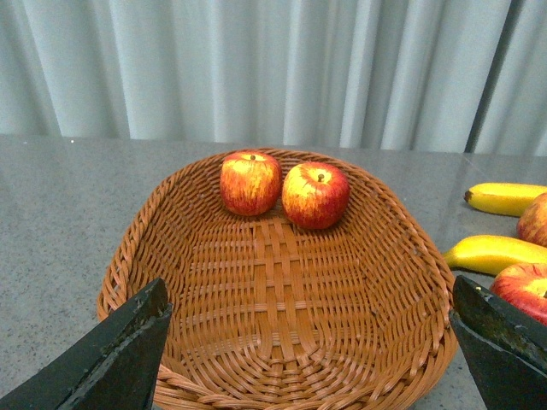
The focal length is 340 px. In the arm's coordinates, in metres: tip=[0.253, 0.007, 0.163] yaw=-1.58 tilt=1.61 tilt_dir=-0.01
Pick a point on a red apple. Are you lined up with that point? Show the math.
Red apple: pixel (249, 172)
Where the gripper would land if lowered vertically: below the picture
Offset right in the picture ~ -0.030 m
Offset up in the picture ~ 0.256 m
Picture right, in the arm's axes = (cos(yaw), sin(yaw)) = (cos(-1.58), sin(-1.58)) = (-0.009, -1.000)
Picture up, in the arm's axes = (-sin(yaw), cos(yaw)) = (1.000, -0.009)
Move = offset right * picture right + offset up * picture up = -0.030 * (-0.009, -1.000) + 0.256 * (1.000, -0.009) = (0.256, 0.028) m
New position = tip + move = (0.253, 0.007) + (0.256, 0.028) = (0.509, 0.035) m
Distance to move = sqrt(0.256**2 + 0.028**2) = 0.258 m
Lined up (within 0.02 m)? 0.258 >= 0.02, so no
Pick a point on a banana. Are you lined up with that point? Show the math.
Banana: pixel (504, 198)
Where the gripper would land if lowered vertically: below the picture
Offset right in the picture ~ 0.293 m
Offset up in the picture ~ 0.312 m
Picture right, in the arm's axes = (cos(yaw), sin(yaw)) = (cos(-1.58), sin(-1.58)) = (-0.009, -1.000)
Picture up, in the arm's axes = (-sin(yaw), cos(yaw)) = (1.000, -0.009)
Move = offset right * picture right + offset up * picture up = 0.293 * (-0.009, -1.000) + 0.312 * (1.000, -0.009) = (0.309, -0.296) m
New position = tip + move = (0.253, 0.007) + (0.309, -0.296) = (0.562, -0.289) m
Distance to move = sqrt(0.309**2 + (-0.296)**2) = 0.428 m
Lined up (within 0.02 m)? 0.428 >= 0.02, so no
